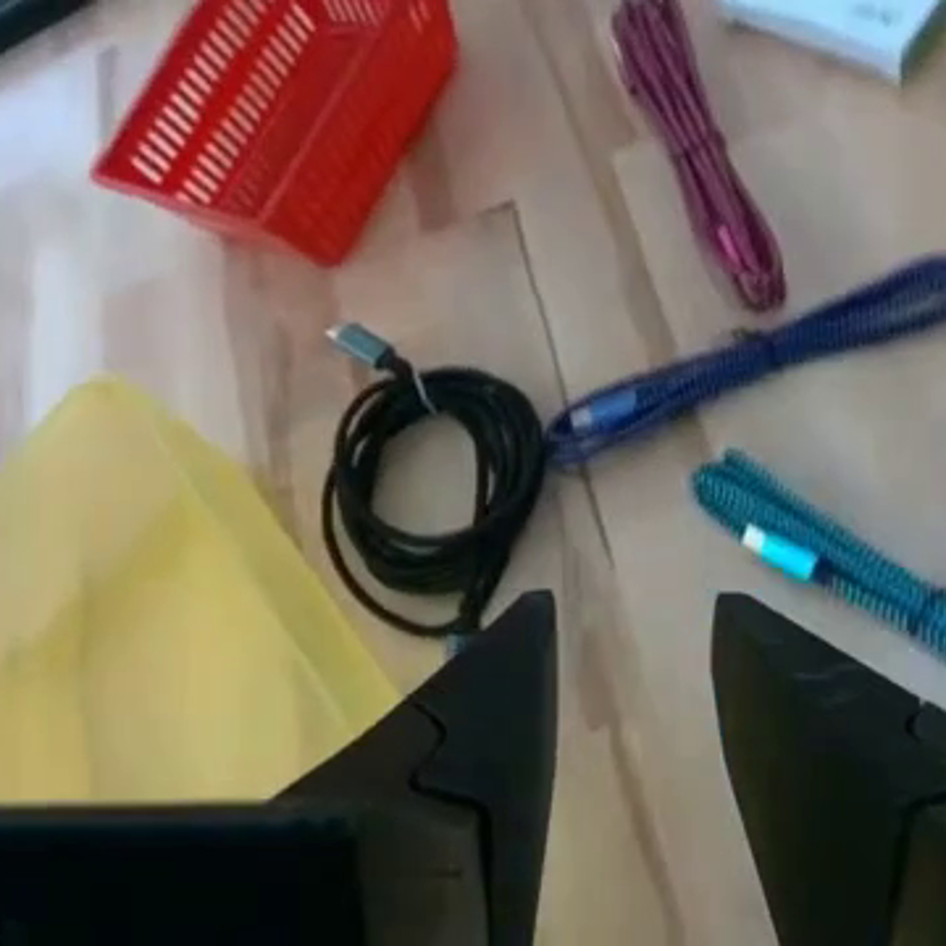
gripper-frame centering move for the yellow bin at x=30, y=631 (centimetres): 24.2 left; 13.3 down
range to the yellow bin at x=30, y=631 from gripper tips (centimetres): 35.8
